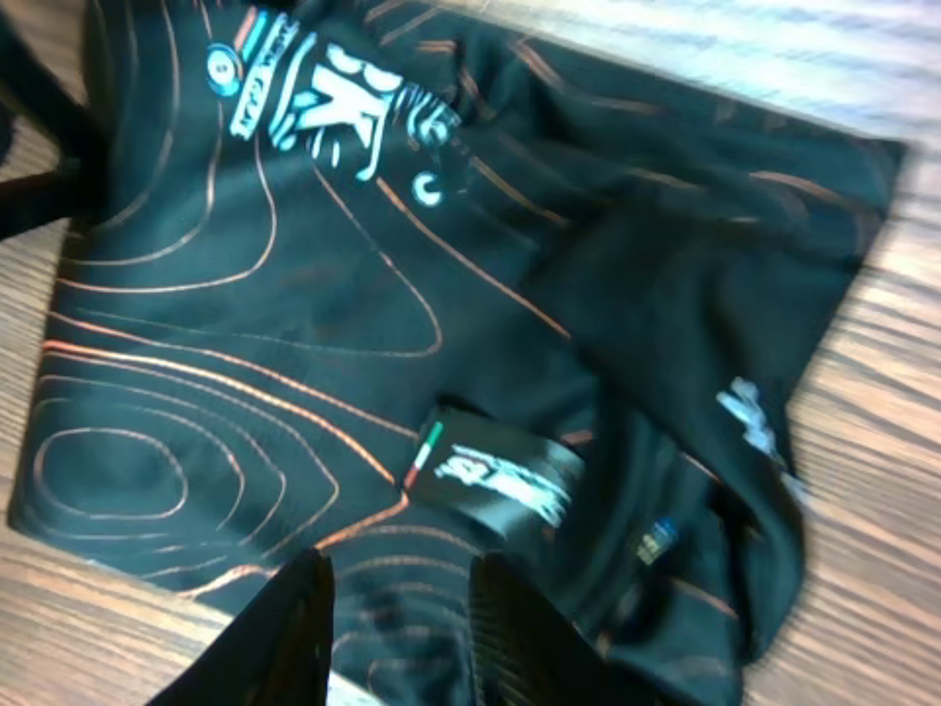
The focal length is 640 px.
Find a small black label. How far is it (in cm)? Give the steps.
Position in the image: (496, 473)
Edges: (422, 446), (567, 506)
Span in the image = sqrt((567 - 422)^2 + (506 - 446)^2) = 157 px
Physical span: about 4.3 cm
Distance = focal length * physical span / span in the image = 640 * 4.3 / 157 = 17.5 cm
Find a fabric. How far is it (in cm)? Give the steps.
Position in the image: (445, 214)
Edges: (61, 270), (789, 445)
Span in the image = sqrt((789 - 61)^2 + (445 - 270)^2) = 749 px
Physical span: about 21.4 cm
Distance = focal length * physical span / span in the image = 640 * 21.4 / 749 = 18.3 cm
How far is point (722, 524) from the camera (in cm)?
16.8
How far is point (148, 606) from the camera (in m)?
0.240
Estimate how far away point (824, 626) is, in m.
0.172
